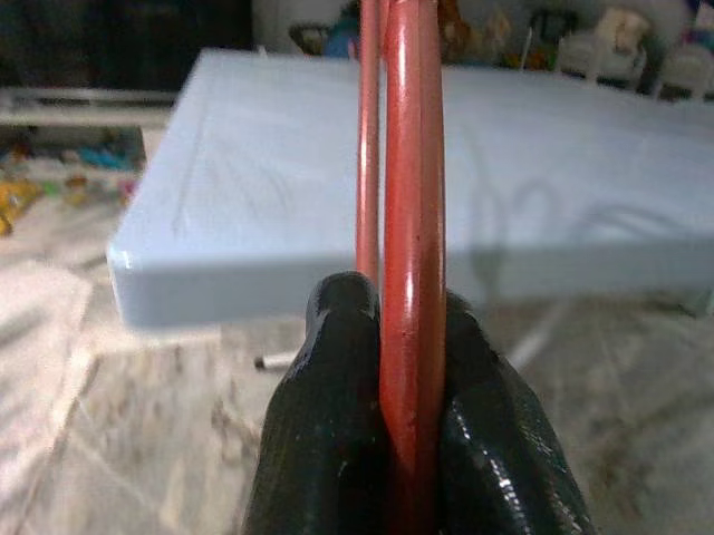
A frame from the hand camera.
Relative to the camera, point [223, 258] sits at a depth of 0.209 meters.
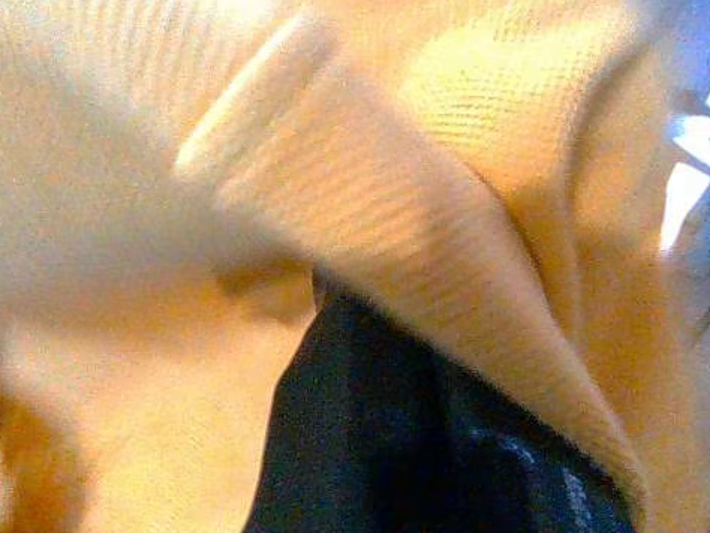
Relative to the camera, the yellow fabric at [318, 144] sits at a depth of 0.059 meters.
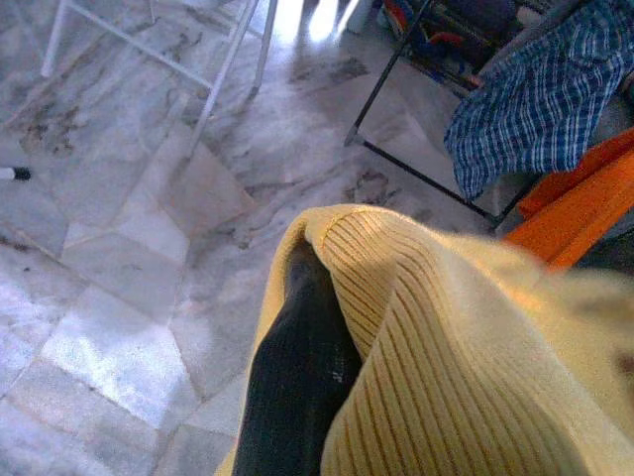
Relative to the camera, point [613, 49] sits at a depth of 0.548 meters.
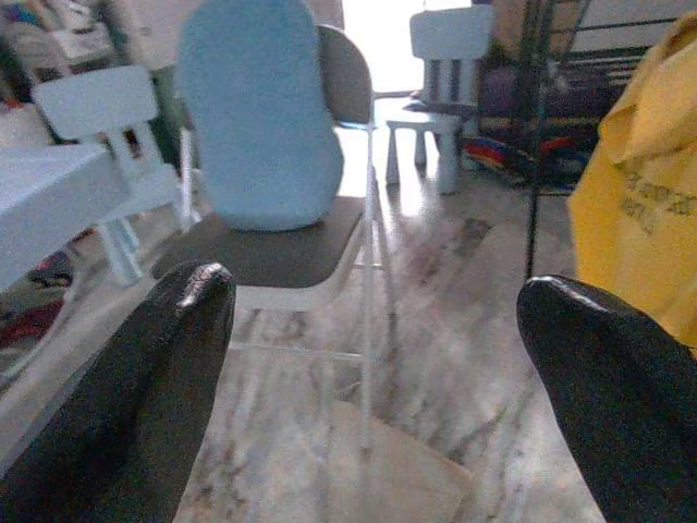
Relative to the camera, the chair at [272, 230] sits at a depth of 0.835 meters.
